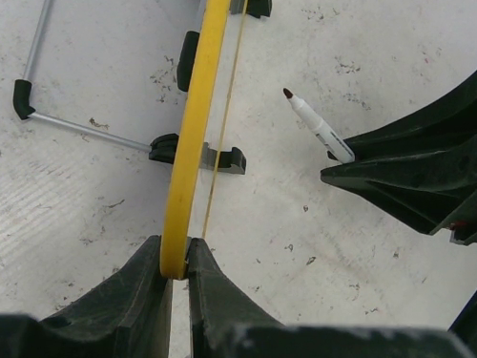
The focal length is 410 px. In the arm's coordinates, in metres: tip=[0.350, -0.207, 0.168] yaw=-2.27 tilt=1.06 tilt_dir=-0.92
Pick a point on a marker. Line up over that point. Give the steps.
Marker: pixel (320, 127)
Where the gripper would land: (108, 248)
Gap right in the image ≈ 0.110 m
Gap up in the image ≈ 0.073 m
Image right, in the arm's axes = (cos(yaw), sin(yaw)) = (cos(-2.27), sin(-2.27)) = (-0.644, -0.765)
Image up, in the arm's axes = (-sin(yaw), cos(yaw)) = (0.765, -0.644)
Move = gap right · image right + gap up · image up = 0.110 · (-0.644, -0.765) + 0.073 · (0.765, -0.644) = (-0.015, -0.131) m
Goal = tip + move = (0.350, -0.207) + (-0.015, -0.131) = (0.335, -0.338) m
Length of the move = √((-0.015)² + (-0.131)²) = 0.132 m
Lined up before moving (within 0.02 m)? 0.132 ≥ 0.02, so no
